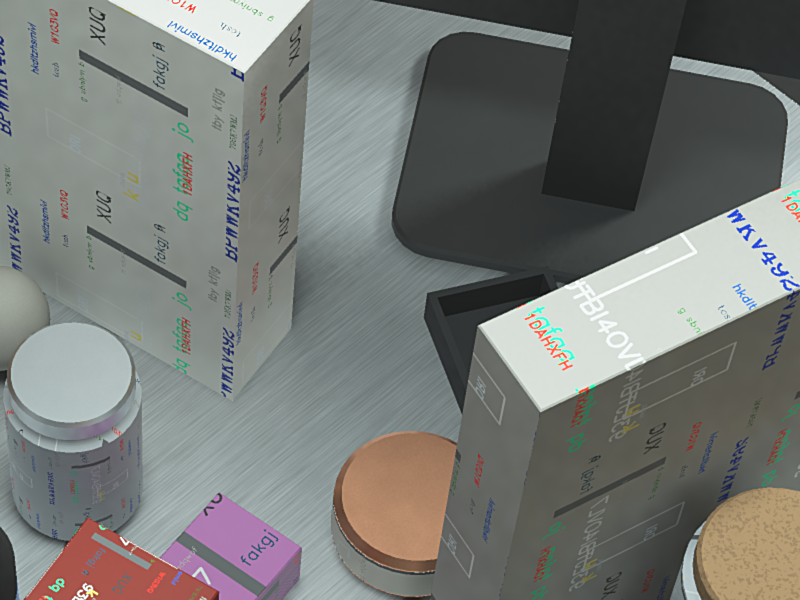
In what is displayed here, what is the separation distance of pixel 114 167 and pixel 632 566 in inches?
12.89

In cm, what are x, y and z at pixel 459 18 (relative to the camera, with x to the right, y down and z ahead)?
(3.7, -17.3, 155.0)

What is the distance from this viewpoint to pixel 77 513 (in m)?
1.289

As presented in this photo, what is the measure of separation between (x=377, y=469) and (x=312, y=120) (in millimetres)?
267

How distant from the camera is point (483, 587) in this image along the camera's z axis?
1195mm

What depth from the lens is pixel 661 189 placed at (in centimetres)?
147.2

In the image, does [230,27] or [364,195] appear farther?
[364,195]

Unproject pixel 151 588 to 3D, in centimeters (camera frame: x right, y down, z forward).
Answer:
(-10.7, 12.4, 108.4)

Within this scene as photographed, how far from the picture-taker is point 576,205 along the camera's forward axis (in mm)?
1460

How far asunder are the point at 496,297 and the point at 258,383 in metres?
0.144

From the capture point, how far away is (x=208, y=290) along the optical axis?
51.44 inches

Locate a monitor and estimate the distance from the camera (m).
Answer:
(597, 155), 1.426 m

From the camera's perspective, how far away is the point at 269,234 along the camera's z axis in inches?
50.96

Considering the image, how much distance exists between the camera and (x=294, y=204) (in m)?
1.306

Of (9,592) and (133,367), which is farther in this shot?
(133,367)

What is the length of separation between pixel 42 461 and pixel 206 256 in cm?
13.3

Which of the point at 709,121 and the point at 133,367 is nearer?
the point at 133,367

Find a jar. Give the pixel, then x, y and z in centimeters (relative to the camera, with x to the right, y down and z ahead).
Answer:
(74,429), at (-15.9, 6.3, 122.9)

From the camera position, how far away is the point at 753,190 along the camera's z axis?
1476mm
